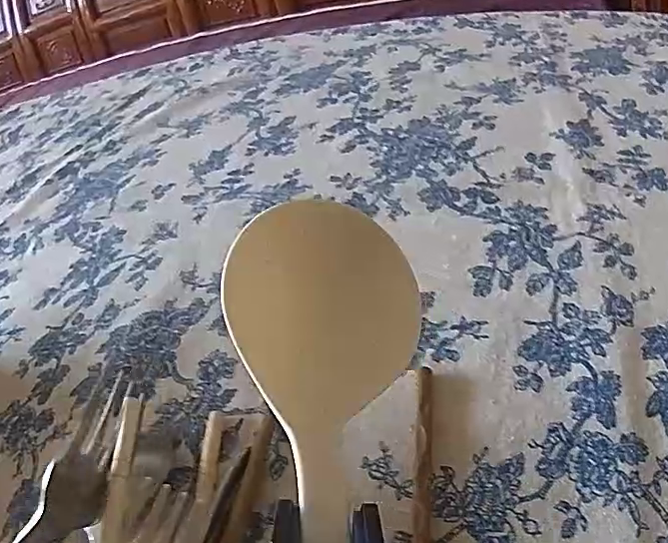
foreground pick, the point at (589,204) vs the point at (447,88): the point at (589,204)
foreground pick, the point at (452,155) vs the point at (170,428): the point at (170,428)
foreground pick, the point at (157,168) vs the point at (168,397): the point at (168,397)
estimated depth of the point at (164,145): 0.449 m
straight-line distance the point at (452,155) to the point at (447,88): 0.103 m
